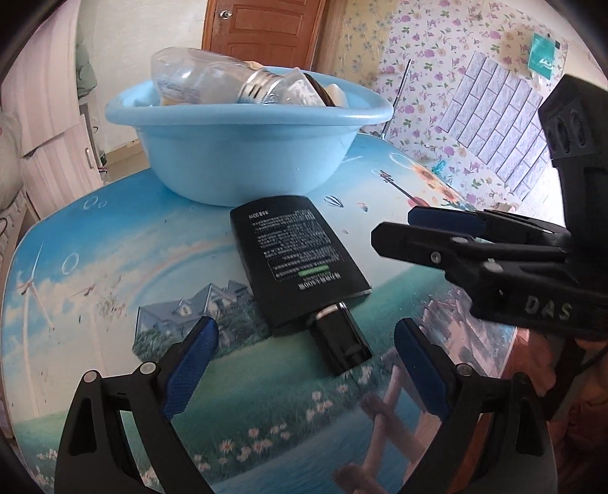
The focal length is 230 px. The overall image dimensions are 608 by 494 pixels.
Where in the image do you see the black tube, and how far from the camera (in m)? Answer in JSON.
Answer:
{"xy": [300, 258], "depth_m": 0.126}

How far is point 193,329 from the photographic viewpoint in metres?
0.093

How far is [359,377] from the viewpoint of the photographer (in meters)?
0.111

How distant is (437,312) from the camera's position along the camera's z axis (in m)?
0.146

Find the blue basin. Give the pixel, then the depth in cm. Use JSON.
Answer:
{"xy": [247, 152], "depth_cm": 11.8}

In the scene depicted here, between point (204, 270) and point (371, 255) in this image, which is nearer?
point (204, 270)

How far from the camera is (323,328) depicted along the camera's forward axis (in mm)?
107

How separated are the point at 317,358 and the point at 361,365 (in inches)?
0.98

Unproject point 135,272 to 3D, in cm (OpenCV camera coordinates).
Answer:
(-11.4, 1.2, 12.6)

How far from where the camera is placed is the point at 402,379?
0.369ft

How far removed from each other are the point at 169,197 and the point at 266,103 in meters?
0.131

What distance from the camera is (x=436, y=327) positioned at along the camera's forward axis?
0.453ft

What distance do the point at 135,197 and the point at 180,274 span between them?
0.108 metres

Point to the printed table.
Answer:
[95, 266]

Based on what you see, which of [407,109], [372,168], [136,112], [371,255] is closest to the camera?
[136,112]

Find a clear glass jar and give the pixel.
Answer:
(213,82)

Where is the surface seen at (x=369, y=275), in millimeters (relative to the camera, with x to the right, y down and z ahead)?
(45, 14, 158)

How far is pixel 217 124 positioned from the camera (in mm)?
91

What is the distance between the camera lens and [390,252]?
0.113m

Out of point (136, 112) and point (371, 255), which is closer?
point (136, 112)

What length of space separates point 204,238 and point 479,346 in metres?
0.221
